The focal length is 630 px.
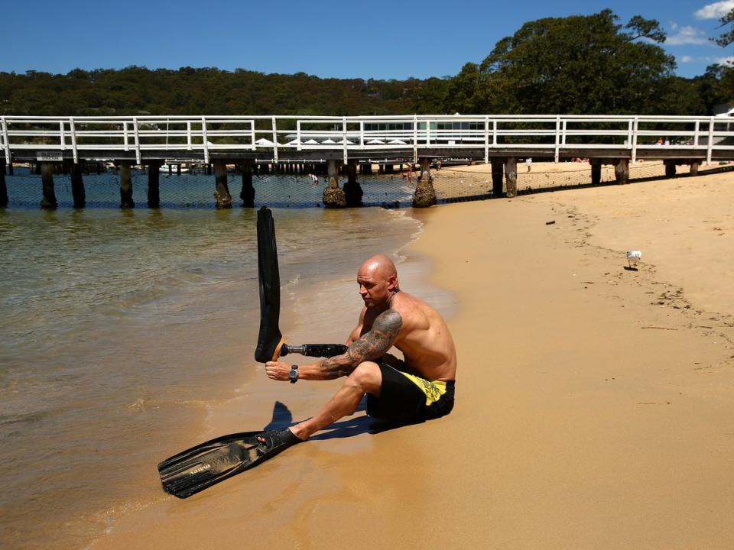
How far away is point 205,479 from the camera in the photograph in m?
3.14

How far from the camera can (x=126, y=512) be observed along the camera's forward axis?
298cm

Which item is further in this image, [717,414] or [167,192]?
[167,192]

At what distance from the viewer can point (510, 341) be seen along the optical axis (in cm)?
494

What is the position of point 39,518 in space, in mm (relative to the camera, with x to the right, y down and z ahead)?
(-1557, 1157, 2975)

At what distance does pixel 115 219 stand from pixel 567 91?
111ft

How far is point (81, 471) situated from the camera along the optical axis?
3424mm

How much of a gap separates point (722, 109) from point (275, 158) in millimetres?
43946

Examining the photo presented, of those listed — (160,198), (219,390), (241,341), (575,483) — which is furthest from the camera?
(160,198)

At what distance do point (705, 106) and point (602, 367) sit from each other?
66880 millimetres

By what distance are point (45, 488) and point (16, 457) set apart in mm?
517

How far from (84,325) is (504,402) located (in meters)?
4.71

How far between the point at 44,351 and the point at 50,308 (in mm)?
1937

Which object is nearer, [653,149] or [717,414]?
[717,414]

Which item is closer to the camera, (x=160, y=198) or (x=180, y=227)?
(x=180, y=227)

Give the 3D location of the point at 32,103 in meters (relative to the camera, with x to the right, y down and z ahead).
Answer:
(-42.42, -21.77, 79.38)

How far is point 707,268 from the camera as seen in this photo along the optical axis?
6250mm

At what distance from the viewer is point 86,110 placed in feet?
254

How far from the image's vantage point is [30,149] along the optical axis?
20422mm

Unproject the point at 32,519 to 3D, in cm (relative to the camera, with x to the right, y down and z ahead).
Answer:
(-158, 116, 296)

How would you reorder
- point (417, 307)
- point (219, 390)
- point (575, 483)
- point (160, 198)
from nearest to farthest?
point (575, 483) → point (417, 307) → point (219, 390) → point (160, 198)

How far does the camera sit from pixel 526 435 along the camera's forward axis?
10.7ft

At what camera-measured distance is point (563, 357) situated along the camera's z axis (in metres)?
4.41
